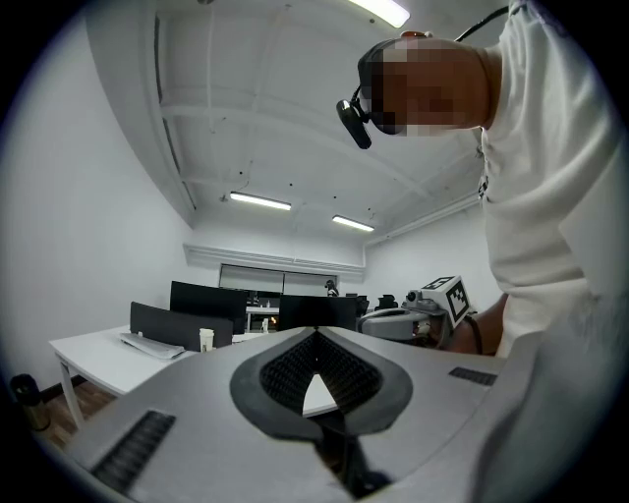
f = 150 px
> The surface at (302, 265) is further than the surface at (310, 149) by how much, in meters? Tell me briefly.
1.96 m.
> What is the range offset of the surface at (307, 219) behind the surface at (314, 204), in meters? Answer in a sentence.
The surface at (307, 219) is 0.63 m farther back.
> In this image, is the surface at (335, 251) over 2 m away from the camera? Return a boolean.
true
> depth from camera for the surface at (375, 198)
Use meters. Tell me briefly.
Looks like 3.32 m.
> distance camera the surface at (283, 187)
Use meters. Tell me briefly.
Somewhere near 3.10 m.
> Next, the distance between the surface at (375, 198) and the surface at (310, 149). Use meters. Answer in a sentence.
It's about 1.98 m.
